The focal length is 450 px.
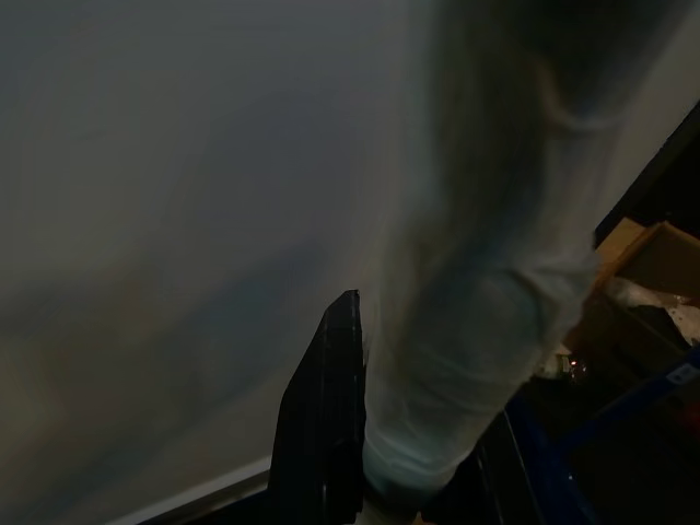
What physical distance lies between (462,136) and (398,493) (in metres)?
0.051

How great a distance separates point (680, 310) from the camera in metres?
0.883

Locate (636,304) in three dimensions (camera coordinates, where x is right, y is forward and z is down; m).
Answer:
(0.578, 0.895, 0.090)

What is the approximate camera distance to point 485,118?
0.048 m

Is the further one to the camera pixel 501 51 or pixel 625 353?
pixel 625 353

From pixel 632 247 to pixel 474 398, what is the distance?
1.028 metres

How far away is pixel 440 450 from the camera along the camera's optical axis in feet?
0.200

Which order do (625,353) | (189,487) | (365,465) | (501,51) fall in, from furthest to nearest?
(625,353) → (189,487) → (365,465) → (501,51)

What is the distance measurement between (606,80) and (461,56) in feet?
0.048

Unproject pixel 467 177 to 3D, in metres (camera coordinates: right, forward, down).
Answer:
(0.014, 0.052, -0.010)

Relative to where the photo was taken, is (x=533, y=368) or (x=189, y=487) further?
(x=189, y=487)

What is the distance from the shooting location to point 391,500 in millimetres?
67

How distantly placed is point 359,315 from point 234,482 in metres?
0.580

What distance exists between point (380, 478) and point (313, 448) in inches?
0.42

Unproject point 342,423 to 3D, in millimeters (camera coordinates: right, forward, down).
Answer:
(-1, 66, 24)

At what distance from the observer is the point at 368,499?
6.8 cm

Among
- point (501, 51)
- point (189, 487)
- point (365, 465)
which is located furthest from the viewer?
point (189, 487)

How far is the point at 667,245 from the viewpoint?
934 millimetres

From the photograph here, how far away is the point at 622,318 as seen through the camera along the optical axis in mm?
857

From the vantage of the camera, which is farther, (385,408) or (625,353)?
(625,353)

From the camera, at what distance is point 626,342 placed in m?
0.864

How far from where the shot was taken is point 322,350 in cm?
7.8

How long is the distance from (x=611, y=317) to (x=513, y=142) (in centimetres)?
96.8
